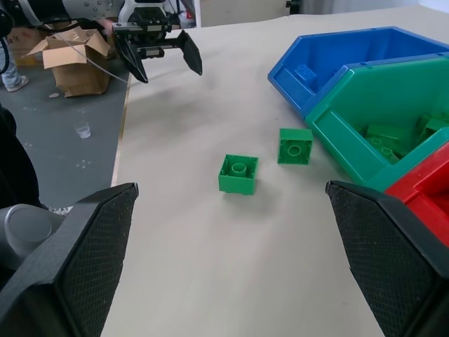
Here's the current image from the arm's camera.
**Question:** Quick check: is the small green studded block at (295, 140) more than 2 in wide? Answer yes or no.
**Answer:** No.

**Question:** To drag the blue block at (316, 62) across to the small green studded block at (295, 140), does it go up or down in the image?
**Answer:** down

**Question:** Give the horizontal direction the small green studded block at (295, 140) has to move in to be centred in the image.
**Answer:** left

